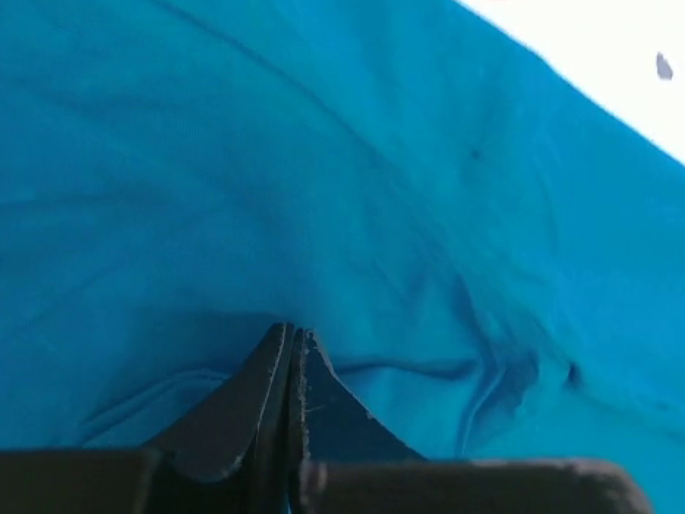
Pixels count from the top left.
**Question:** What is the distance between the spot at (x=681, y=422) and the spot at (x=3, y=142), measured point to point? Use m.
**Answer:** 0.249 meters

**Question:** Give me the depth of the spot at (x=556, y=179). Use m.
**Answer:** 0.179 meters

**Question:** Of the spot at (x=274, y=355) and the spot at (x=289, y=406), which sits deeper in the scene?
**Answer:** the spot at (x=274, y=355)

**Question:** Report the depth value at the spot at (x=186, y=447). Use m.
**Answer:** 0.074 meters

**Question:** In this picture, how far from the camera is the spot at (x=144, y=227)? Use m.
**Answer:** 0.138 meters

